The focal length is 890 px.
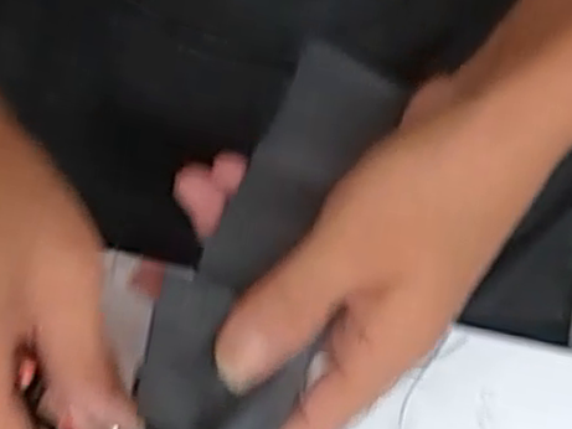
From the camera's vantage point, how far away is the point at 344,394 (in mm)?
256

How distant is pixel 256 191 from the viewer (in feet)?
0.920

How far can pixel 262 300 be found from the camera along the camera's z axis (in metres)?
0.248

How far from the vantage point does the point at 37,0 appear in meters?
0.386

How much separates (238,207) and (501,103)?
88 mm

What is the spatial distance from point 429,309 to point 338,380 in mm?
35

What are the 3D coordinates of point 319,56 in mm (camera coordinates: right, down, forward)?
(11, -51, 289)

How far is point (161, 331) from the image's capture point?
251mm

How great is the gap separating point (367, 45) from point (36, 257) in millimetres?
161

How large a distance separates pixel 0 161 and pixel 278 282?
8.3 cm

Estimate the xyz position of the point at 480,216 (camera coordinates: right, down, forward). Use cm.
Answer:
(5.4, 0.1, 24.6)

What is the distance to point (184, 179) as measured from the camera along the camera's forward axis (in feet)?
0.921

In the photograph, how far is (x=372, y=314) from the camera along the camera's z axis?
247 millimetres

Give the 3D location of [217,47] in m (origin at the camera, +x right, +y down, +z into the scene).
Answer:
(-0.027, -0.067, 0.364)

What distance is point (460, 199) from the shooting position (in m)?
0.241

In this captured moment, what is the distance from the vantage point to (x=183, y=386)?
0.243 m
